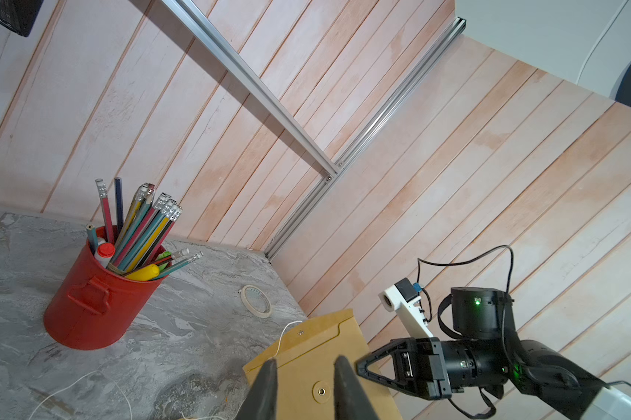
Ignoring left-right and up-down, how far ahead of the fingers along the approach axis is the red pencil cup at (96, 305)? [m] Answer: 0.147
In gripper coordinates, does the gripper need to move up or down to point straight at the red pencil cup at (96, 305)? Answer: down
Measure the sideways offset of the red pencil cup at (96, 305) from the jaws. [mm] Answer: 232 to the left
